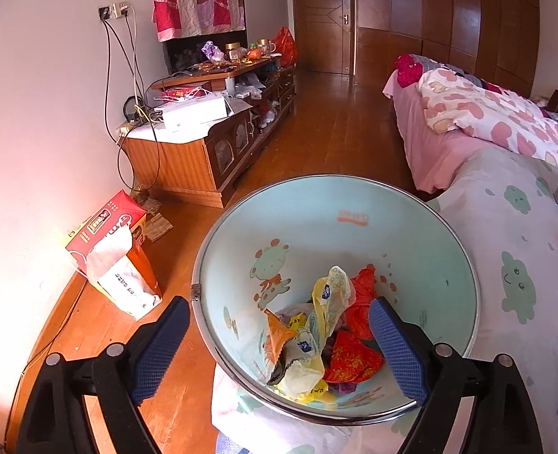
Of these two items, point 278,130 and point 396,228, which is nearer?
point 396,228

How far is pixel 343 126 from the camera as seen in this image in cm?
171.4

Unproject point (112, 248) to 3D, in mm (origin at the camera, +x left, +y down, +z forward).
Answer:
(542, 67, 676)

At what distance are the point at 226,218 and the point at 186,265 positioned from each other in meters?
0.778

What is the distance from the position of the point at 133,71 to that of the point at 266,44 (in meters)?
0.773

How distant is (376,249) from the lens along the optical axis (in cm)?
27.5

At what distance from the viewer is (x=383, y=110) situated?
2.037 m

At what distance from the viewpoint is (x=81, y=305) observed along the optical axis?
0.756 meters

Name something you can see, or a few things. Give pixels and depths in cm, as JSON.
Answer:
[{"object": "light blue trash bin", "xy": [358, 225], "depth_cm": 26.8}, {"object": "wooden cabinet", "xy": [213, 145], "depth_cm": 92.6}]

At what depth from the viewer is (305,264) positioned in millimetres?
315

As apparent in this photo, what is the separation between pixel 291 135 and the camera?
161.0 centimetres

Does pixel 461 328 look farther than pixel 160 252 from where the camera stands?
No

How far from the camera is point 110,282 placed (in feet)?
1.970

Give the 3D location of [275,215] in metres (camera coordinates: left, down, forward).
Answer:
(0.003, -0.011, 0.251)

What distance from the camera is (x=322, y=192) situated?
9.79 inches

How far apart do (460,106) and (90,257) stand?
1.388 metres

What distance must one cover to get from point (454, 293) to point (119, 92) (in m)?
1.276

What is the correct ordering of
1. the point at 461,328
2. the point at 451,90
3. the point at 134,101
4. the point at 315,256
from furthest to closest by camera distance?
1. the point at 134,101
2. the point at 451,90
3. the point at 315,256
4. the point at 461,328
